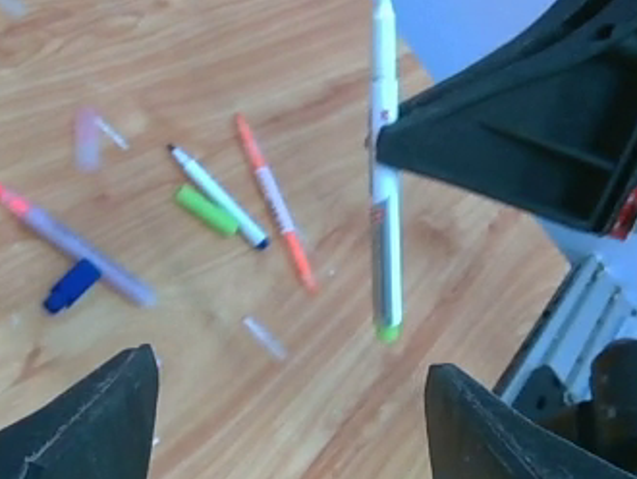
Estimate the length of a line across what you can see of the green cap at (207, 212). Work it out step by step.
Real span ≈ 4.3 cm
Edge pixels: (178, 191), (236, 233)
Span in pixels = √((236 − 178)² + (233 − 191)²) = 72 px
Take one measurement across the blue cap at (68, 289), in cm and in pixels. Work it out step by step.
Real span ≈ 3.4 cm
Edge pixels: (47, 311), (93, 265)
Span in pixels = √((93 − 47)² + (311 − 265)²) = 65 px
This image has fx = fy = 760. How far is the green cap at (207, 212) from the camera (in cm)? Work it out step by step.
Depth = focal length × real span / span in pixels = 760 × 4.3 / 72 = 45.4 cm
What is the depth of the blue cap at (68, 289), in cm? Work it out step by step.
Depth = focal length × real span / span in pixels = 760 × 3.4 / 65 = 39.8 cm
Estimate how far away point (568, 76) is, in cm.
25.2
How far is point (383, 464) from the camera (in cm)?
46.6
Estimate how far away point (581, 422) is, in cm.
49.1
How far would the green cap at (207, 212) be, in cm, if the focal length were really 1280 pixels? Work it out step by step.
Depth = focal length × real span / span in pixels = 1280 × 4.3 / 72 = 76.4 cm
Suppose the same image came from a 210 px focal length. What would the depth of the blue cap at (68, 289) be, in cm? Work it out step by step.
Depth = focal length × real span / span in pixels = 210 × 3.4 / 65 = 11.0 cm
